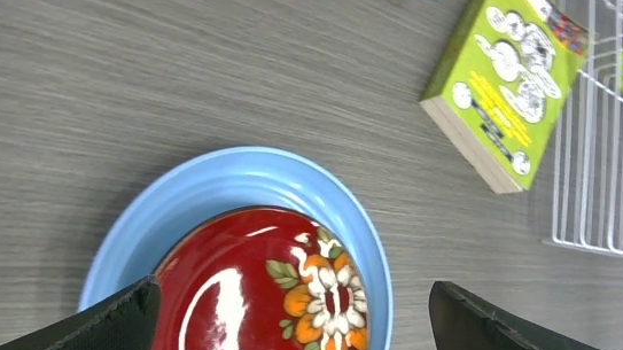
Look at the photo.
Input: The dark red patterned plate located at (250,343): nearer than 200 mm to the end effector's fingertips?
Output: yes
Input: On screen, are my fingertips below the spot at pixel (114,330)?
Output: no
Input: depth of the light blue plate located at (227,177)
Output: 254 mm
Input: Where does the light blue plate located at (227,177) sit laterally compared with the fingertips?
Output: left 41 mm
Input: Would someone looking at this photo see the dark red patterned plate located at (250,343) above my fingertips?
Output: no
